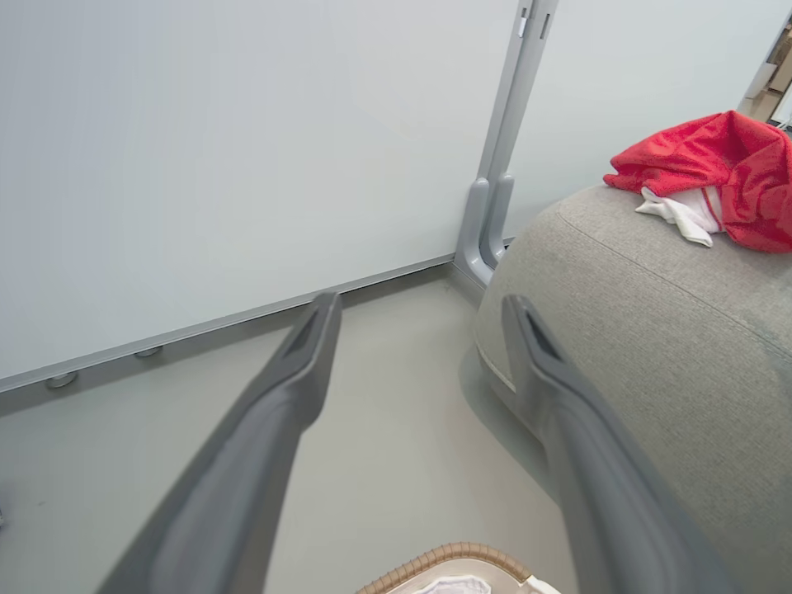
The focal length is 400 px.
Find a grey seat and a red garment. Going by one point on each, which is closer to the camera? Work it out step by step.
Grey seat: at (756, 353), depth: about 31.5 cm
Red garment: at (727, 151), depth: about 39.3 cm
Depths: 31.5 < 39.3
Answer: grey seat
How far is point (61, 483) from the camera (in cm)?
44.0
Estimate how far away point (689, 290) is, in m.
0.355
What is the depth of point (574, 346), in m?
0.417
